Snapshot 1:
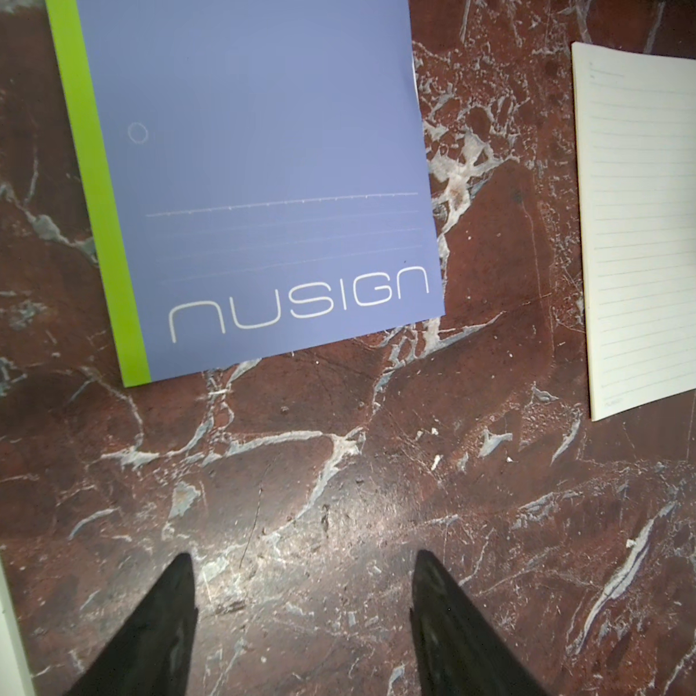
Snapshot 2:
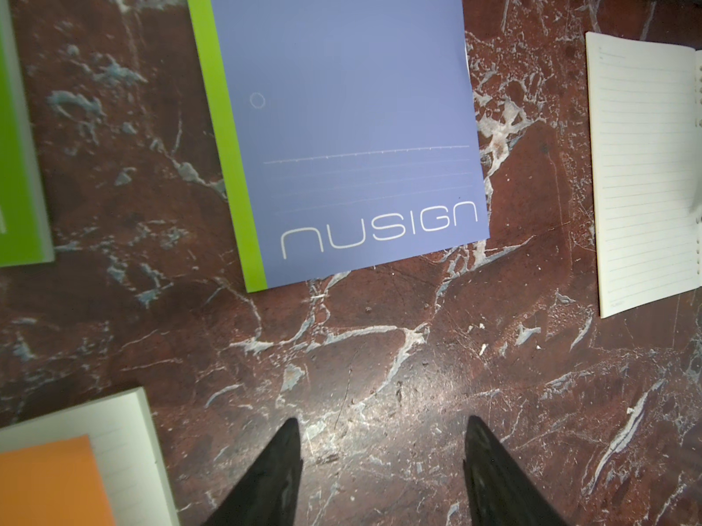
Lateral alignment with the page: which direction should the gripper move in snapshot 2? right
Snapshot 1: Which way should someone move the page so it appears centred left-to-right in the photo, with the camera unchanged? left
